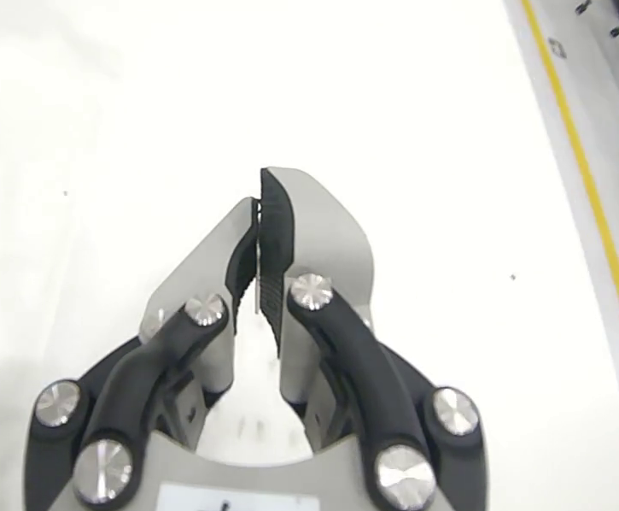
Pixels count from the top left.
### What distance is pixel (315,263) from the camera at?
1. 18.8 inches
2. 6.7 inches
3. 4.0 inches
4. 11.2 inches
3. 4.0 inches

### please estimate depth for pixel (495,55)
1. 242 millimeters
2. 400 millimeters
2. 400 millimeters

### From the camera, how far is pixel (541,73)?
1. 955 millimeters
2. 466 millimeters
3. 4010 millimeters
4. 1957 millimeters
4. 1957 millimeters

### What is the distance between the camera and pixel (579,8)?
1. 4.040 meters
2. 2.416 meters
2. 2.416 meters

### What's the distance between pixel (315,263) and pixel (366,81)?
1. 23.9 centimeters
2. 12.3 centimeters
1. 23.9 centimeters

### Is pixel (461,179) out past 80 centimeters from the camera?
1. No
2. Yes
1. No

